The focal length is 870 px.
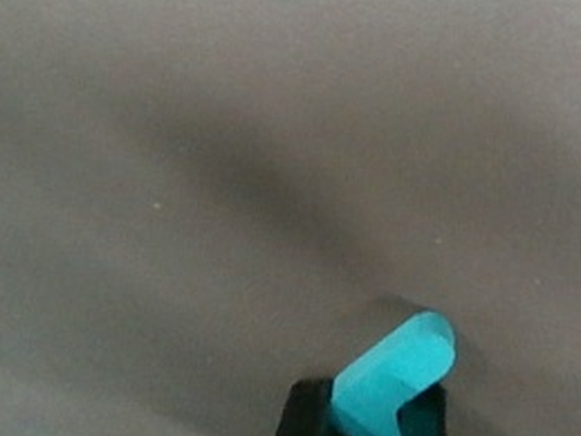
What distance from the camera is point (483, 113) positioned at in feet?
0.458

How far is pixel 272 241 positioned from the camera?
15.3 cm

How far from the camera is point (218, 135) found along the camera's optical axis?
5.82 inches

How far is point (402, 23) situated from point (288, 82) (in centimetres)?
2.1

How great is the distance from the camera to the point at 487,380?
156 millimetres

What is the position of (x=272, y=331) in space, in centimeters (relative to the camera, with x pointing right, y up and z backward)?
(-0.3, -1.9, -15.8)

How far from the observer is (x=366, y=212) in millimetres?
148

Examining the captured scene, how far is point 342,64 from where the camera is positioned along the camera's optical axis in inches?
5.53

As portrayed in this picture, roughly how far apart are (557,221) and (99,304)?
8.1 centimetres

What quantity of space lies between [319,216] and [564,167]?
0.138 ft

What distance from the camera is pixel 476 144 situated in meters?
0.142

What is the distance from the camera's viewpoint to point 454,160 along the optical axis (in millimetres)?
143

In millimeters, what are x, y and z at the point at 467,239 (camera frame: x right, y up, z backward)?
(30, -4, -147)

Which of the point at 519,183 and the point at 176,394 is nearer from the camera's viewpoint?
the point at 519,183

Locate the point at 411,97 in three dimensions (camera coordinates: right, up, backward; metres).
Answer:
(0.020, 0.020, -0.141)

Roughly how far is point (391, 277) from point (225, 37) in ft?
0.162

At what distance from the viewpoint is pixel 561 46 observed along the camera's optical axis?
13.4 cm
